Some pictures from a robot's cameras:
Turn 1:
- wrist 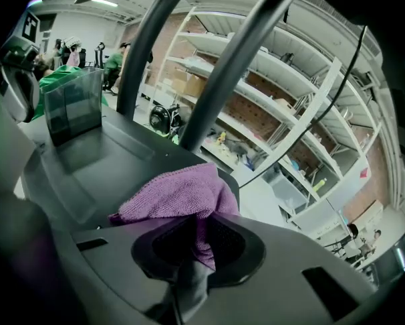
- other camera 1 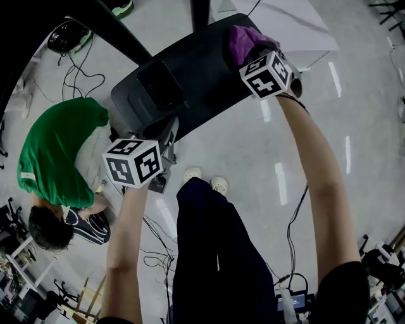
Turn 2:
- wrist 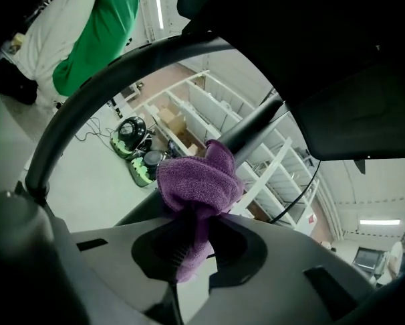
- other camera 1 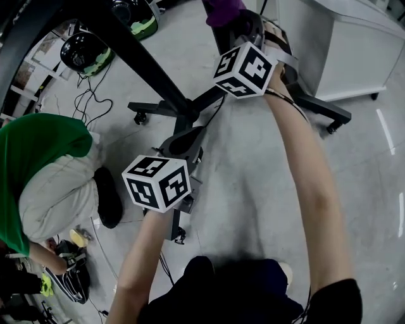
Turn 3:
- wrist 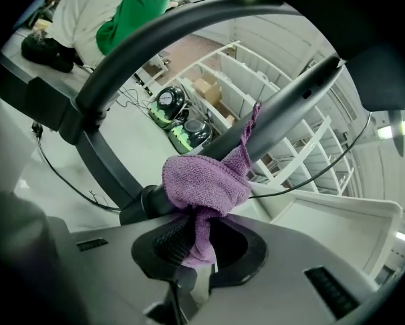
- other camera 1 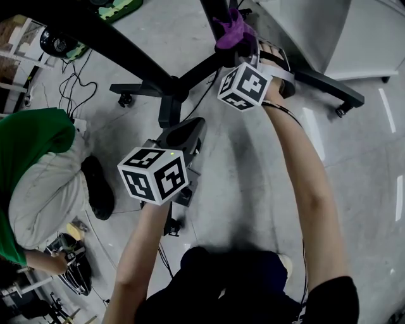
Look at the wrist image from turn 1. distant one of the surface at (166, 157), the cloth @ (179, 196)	surface at (166, 157)
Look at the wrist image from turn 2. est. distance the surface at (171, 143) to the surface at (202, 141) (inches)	31.8
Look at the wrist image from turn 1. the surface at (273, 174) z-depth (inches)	46.6
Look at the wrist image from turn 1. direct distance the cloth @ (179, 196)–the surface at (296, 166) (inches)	62.7
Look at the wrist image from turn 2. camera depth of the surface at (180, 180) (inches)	3.6
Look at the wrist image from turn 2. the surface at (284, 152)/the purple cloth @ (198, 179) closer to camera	purple cloth @ (198, 179)
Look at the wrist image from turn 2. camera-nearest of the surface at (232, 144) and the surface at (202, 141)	surface at (232, 144)
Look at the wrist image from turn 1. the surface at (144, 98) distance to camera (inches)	85.5
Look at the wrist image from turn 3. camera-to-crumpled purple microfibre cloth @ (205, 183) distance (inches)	3.4
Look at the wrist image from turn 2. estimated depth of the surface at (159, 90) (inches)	84.2
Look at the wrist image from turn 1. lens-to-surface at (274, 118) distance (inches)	51.4
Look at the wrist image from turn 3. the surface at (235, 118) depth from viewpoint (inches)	64.7
